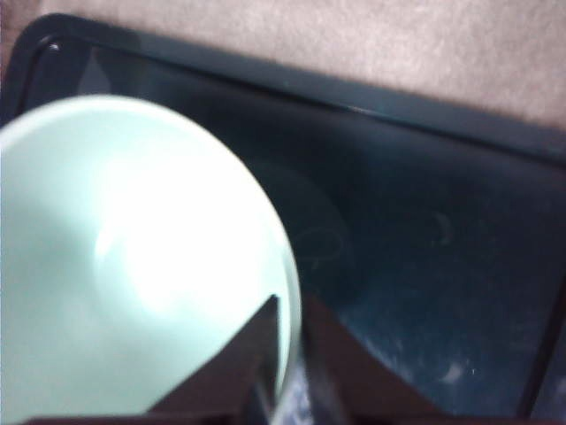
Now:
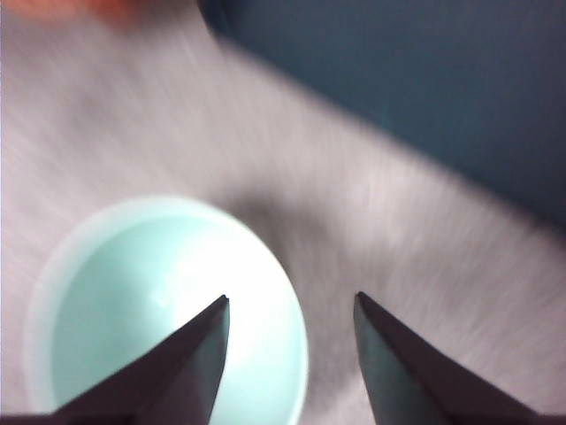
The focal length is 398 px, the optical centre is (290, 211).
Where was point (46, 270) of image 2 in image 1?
out of view
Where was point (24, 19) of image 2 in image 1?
out of view
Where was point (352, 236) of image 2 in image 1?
out of view
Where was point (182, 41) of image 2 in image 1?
out of view
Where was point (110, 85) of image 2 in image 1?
out of view
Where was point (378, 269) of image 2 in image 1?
out of view
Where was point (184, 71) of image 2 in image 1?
out of view
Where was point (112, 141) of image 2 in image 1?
out of view
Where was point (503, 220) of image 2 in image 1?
out of view
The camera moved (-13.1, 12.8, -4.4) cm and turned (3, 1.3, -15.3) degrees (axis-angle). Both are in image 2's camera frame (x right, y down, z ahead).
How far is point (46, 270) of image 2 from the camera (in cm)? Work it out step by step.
Match in image 1: out of view, so can't triangulate
Estimated depth ≈ 23.9 cm
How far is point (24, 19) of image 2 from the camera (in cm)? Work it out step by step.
Match in image 1: out of view, so can't triangulate
Estimated depth ≈ 26.5 cm
